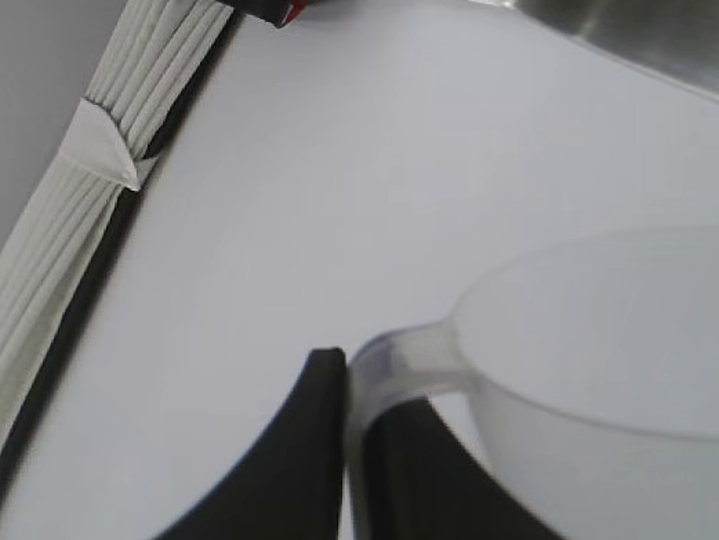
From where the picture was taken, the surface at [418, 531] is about 7.2cm away.
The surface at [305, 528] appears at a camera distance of 7.2cm.
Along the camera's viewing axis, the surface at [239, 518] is 7.3cm out.
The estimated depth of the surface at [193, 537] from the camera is 6.9cm.
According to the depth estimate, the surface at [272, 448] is 8.9cm from the camera.
